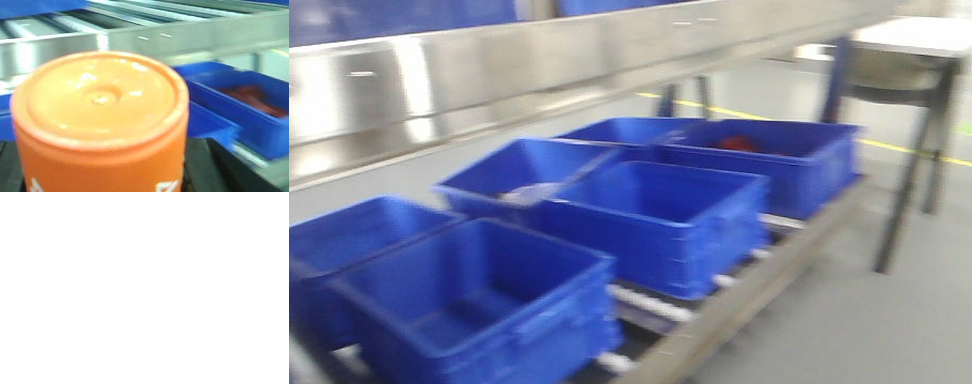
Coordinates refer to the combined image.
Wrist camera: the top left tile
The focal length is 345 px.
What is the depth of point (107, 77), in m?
0.095
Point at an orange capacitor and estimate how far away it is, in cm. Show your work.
Location: (99, 122)
Endpoints: (18, 149), (185, 149)
Apparent size = 185 - 18 = 167 px
Real size ≈ 4.0 cm
Distance from the camera = focal length × real size / apparent size = 345 × 4.0 / 167 = 8.3 cm
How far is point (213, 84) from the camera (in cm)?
200.8
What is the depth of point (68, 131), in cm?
7.6
